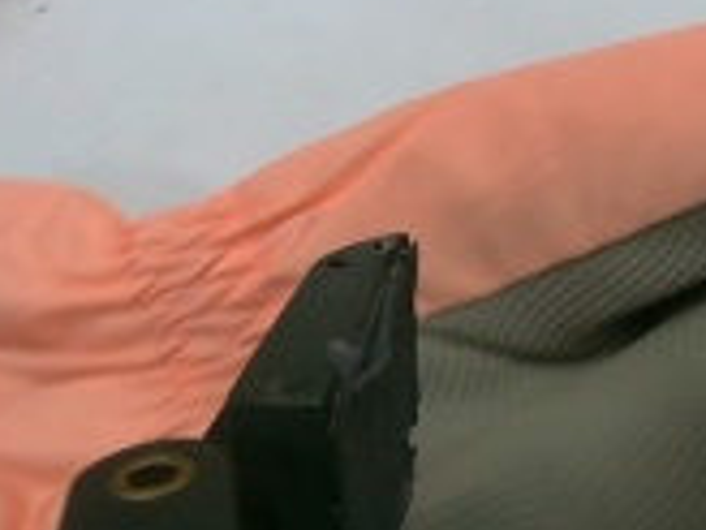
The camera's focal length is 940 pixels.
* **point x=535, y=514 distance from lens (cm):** 10.7
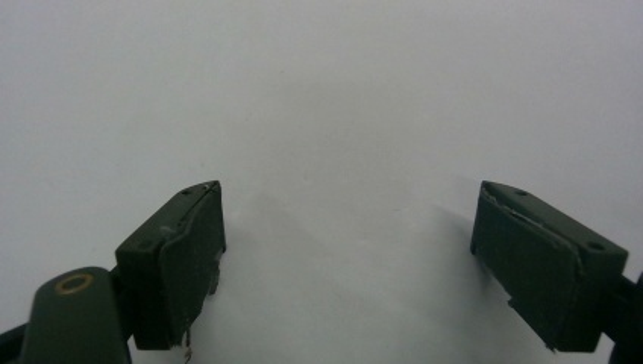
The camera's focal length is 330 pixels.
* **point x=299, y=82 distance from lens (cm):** 14.0
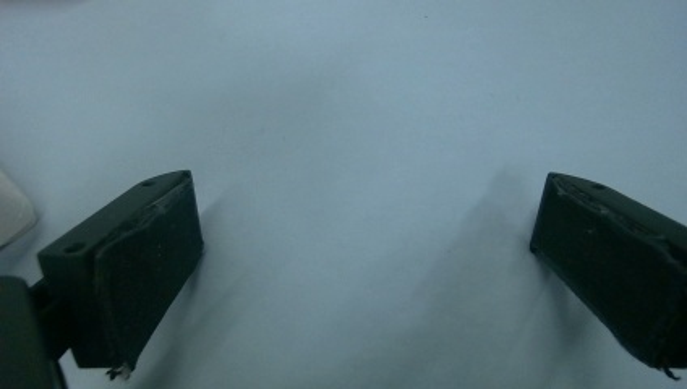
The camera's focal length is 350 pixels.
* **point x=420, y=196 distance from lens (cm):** 10.6
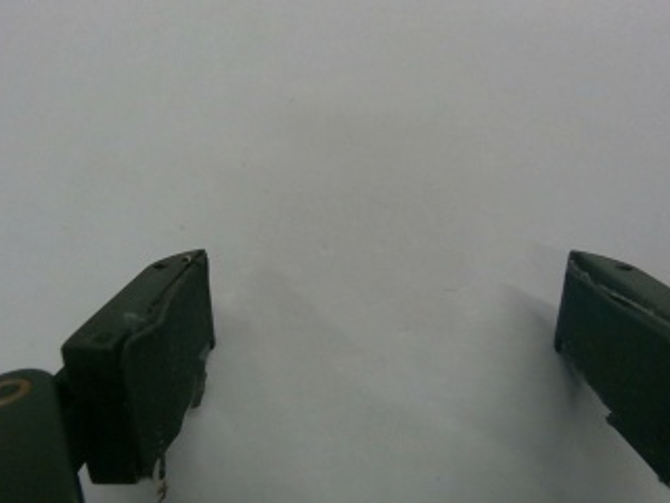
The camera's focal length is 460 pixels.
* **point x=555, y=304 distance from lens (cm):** 11.1
